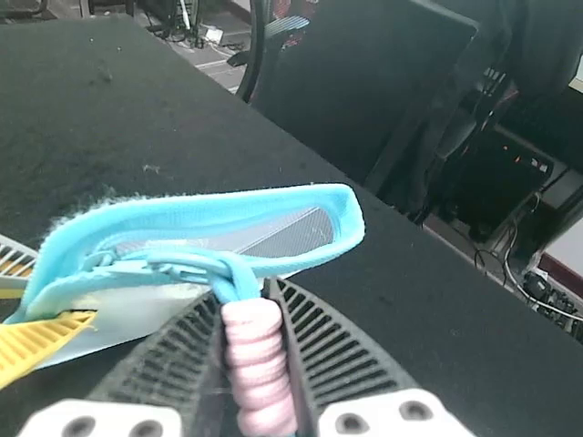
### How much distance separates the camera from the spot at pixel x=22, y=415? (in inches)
10.3 inches

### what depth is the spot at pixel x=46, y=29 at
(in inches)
22.3 inches

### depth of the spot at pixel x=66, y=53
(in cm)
54.2 centimeters

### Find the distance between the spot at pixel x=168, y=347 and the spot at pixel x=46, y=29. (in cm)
62.9 centimeters

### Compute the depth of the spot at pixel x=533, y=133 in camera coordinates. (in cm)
128.4 centimeters

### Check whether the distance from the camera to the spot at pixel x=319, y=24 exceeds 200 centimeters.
No

